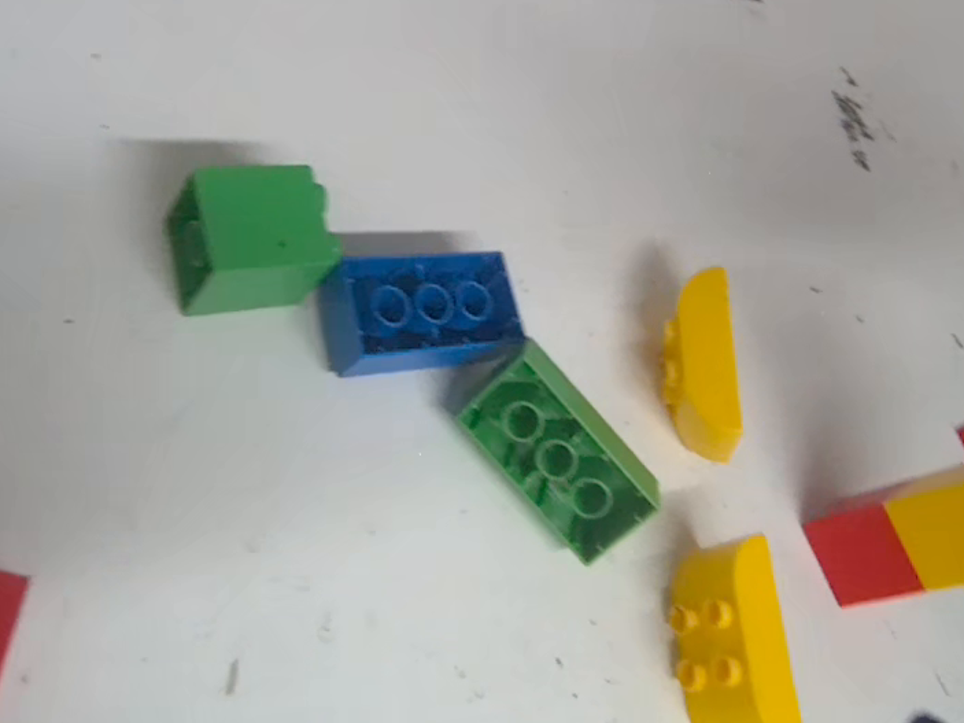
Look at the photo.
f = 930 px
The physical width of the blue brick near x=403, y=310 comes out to 3.6 cm.
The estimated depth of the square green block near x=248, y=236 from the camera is 26.6 cm.
